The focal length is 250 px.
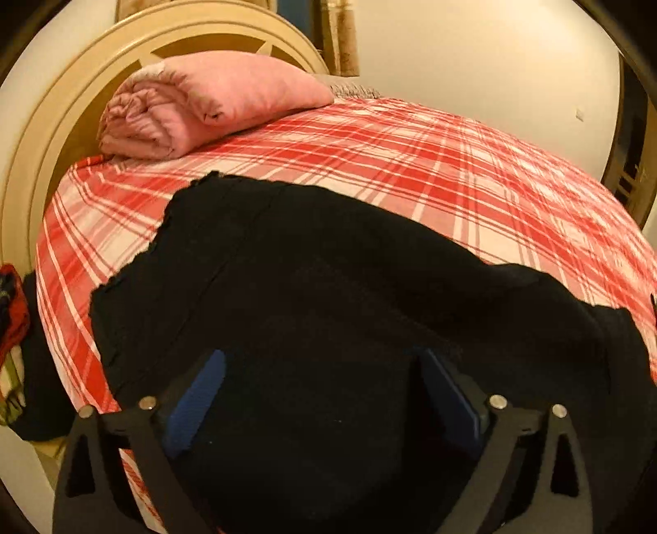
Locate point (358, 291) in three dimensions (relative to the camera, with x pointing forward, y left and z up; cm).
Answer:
(11.9, -1.8, -0.5)

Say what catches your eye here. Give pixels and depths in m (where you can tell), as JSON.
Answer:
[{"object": "pants", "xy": [328, 287], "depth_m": 0.119}, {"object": "quilt", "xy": [214, 98], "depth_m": 0.291}, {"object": "headboard", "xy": [53, 123]}, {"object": "plaid bed", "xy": [451, 173], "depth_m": 0.299}]

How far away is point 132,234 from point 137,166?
0.944 feet

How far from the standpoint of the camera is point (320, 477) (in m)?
0.07

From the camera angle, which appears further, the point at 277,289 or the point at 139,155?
the point at 139,155

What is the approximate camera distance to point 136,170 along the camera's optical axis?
345 mm

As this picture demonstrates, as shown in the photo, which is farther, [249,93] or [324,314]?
[249,93]

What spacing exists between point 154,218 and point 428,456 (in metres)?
0.29

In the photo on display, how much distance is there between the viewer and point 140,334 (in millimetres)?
101

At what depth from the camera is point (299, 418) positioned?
9.2 cm

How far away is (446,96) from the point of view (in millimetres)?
1269

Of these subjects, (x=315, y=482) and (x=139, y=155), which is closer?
(x=315, y=482)

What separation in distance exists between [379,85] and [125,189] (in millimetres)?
1749

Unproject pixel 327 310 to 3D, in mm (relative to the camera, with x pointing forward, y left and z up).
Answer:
(116, -3, -14)

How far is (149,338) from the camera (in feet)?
0.33

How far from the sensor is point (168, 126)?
308 millimetres

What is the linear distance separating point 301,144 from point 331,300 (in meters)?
0.32

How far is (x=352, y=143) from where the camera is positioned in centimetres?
36.3
